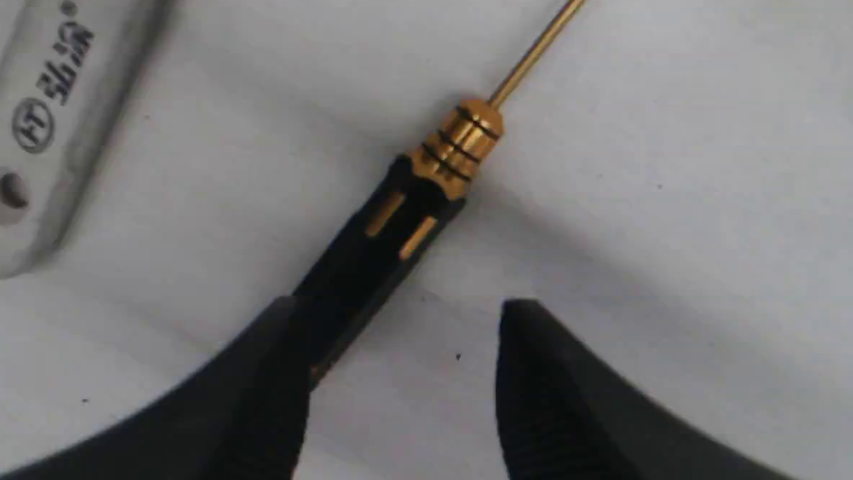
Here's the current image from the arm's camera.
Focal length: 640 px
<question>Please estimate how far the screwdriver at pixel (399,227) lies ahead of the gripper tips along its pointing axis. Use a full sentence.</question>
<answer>Along where the gripper points, the separation between its tips and the screwdriver at pixel (399,227) is 0.026 meters.</answer>
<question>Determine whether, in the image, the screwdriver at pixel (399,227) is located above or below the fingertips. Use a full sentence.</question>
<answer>The screwdriver at pixel (399,227) appears above the fingertips in the image.</answer>
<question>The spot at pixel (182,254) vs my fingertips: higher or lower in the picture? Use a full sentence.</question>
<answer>In the picture, the spot at pixel (182,254) appears higher than the fingertips.</answer>
